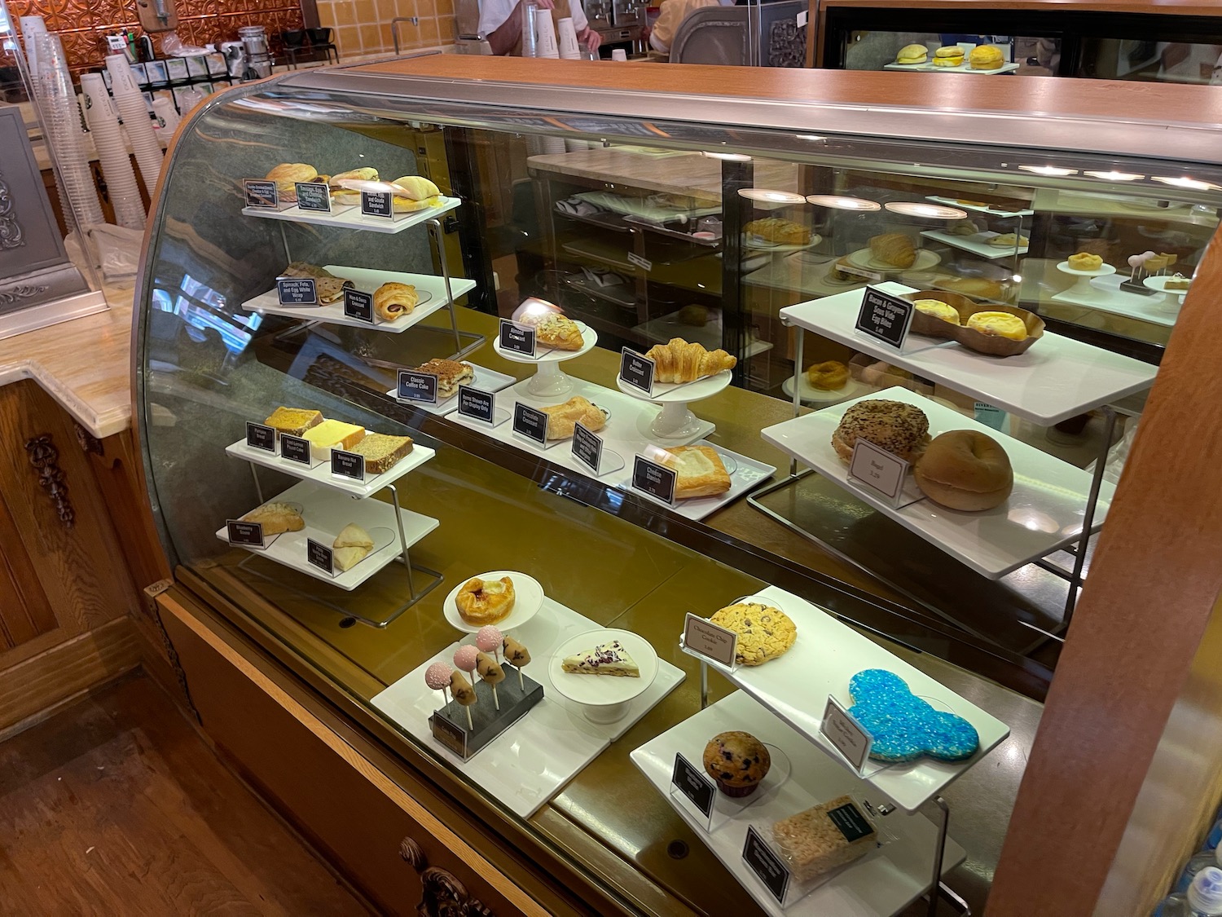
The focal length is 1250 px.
What depth would a depth sensor at the camera report for the white serving tray located at (994, 378)? Tell me briefly.
Answer:
126cm.
Who's closer to the camera, point (1068, 769) or the ham and cheese croissant located at (687, 361)? Tell me briefly.
Answer:
It's point (1068, 769).
Which object lies further away from the lens, the plain bagel located at (964, 471) or point (317, 722)? Tell me briefly.
Answer:
The more distant is point (317, 722).
Which has the larger distance to the camera, point (441, 366) or point (808, 650)? Tell me briefly.
Answer:
Point (441, 366) is the farther one.
Any idea how far the plain bagel located at (964, 471) is from the white serving tray located at (994, 378)? Tell me briefly.
Answer:
roughly 10cm
